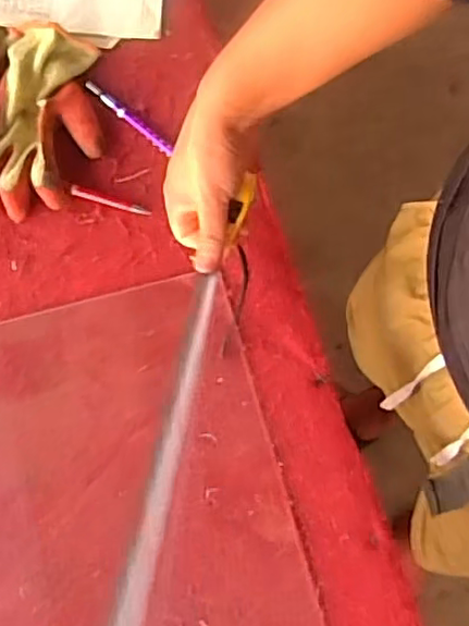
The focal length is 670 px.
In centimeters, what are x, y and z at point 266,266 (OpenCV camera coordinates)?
(3.2, -4.9, 70.4)

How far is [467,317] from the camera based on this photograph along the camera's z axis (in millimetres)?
451

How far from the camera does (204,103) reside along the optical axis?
552 mm

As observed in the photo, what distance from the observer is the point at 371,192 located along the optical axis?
1759 mm

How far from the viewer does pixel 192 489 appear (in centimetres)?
63.7

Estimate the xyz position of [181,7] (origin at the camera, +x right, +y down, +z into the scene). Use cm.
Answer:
(-6.3, -36.1, 79.1)

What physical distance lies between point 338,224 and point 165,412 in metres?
1.183

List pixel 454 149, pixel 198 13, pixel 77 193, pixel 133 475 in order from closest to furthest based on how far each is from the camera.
pixel 133 475 → pixel 77 193 → pixel 198 13 → pixel 454 149

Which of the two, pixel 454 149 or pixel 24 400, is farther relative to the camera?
pixel 454 149

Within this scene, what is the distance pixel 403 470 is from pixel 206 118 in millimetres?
1182

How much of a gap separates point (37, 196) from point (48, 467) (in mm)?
282

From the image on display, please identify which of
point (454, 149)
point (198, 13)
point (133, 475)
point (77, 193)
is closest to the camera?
point (133, 475)

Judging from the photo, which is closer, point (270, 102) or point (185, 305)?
point (270, 102)

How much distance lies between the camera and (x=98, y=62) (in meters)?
0.767

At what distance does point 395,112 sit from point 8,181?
128.7 centimetres

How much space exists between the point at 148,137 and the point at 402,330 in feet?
1.142

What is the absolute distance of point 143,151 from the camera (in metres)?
0.743

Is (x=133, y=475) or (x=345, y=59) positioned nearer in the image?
(x=345, y=59)

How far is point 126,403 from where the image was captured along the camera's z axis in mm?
659

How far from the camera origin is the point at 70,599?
2.000 ft

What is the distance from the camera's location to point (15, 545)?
0.624m

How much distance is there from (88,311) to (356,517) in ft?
1.086

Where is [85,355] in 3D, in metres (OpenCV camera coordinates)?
(-0.151, 0.043, 0.674)
